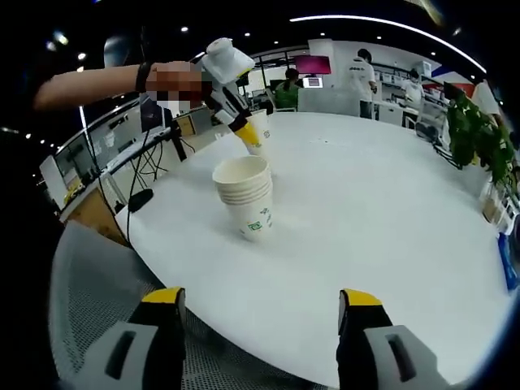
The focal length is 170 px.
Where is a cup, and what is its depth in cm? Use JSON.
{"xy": [248, 192], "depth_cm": 20.0}
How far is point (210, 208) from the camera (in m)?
0.36
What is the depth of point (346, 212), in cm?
28.0
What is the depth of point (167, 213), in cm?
37.5
